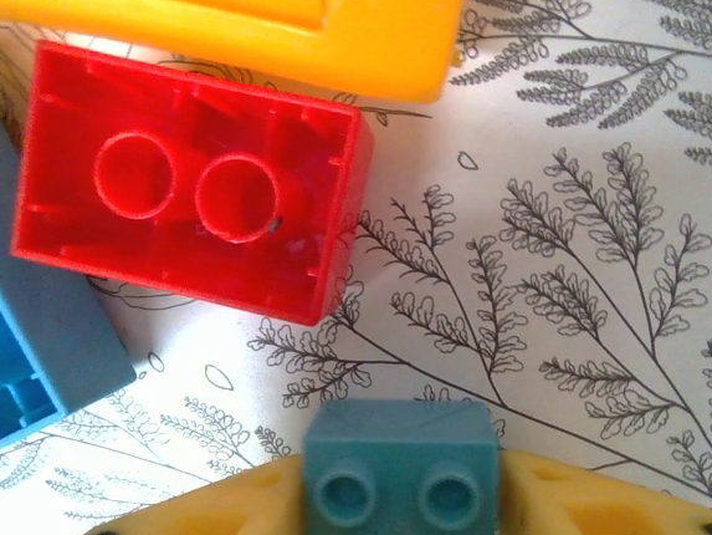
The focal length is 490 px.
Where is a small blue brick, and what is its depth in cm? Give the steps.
Position in the image: (400, 490)
Edge pixels: (305, 493), (498, 493)
Apparent span = 498 - 305 = 193 px
Physical span ~ 3.2 cm
Depth = focal length * physical span / apparent span = 490 * 3.2 / 193 = 8.1 cm
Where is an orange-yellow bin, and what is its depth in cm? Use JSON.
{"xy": [312, 42], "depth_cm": 5.9}
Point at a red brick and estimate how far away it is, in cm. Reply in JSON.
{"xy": [188, 178], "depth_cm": 7.4}
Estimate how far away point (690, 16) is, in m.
0.084
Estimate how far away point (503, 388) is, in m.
0.094
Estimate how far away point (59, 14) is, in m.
0.061
